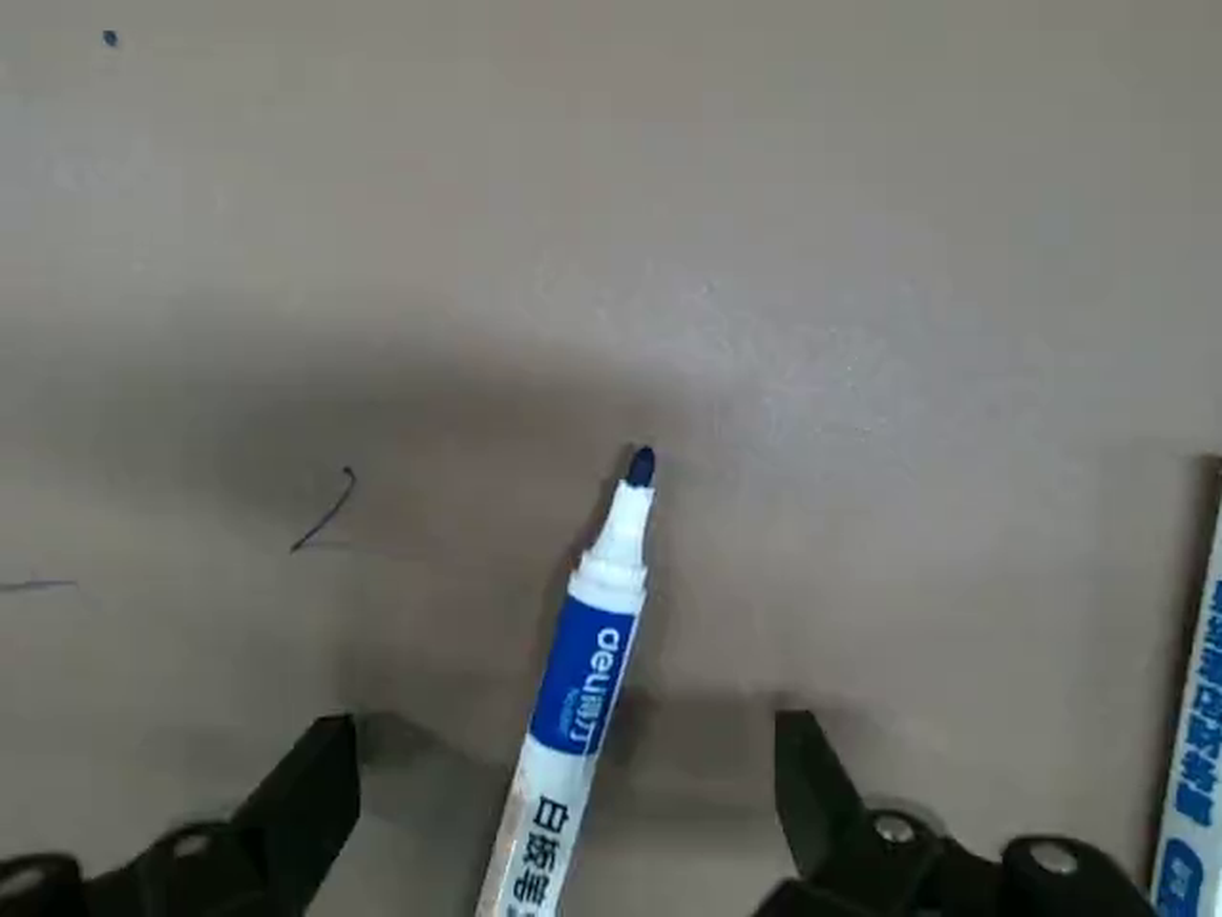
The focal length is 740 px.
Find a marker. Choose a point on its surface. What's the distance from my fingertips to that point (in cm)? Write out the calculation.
Where the fingertips would meet: at (572, 721), depth ≈ 15.6 cm
Marker: at (583, 688), depth ≈ 13.5 cm
Forward = object depth − fingertip depth = 13.5 − 15.6 = -2.1 cm
Right of the fingertips ≈ 0.3 cm
Down from the fingertips ≈ -1.3 cm
Distance = √(forward² + right² + down²) = √((-2.1)² + 0.3² + (-1.3)²) = 2.5 cm
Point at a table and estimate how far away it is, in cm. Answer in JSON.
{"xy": [860, 228], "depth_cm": 14.3}
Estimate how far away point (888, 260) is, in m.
0.143
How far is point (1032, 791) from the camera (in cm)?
15.1
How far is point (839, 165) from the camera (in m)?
0.142
